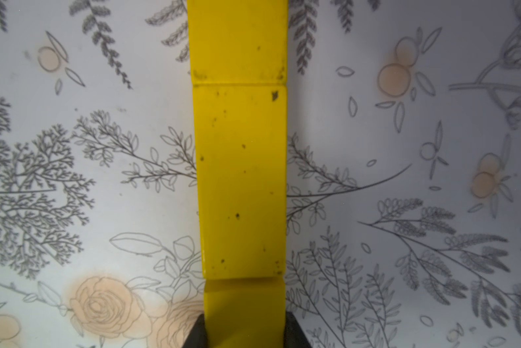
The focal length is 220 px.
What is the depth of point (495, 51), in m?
0.087
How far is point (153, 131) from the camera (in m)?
0.085
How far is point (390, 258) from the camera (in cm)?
9.9
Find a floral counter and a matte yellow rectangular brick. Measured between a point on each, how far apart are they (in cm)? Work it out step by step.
Floral counter: pixel (27, 171), depth ≈ 8.5 cm
Matte yellow rectangular brick: pixel (244, 301), depth ≈ 7.9 cm
Gap in the image plane ≈ 9.5 cm
Depth gap = 8.5 − 7.9 = 0.6 cm
Distance = √(gap in the image plane² + depth gap²) = √(9.5² + 0.6²) = 9.5 cm
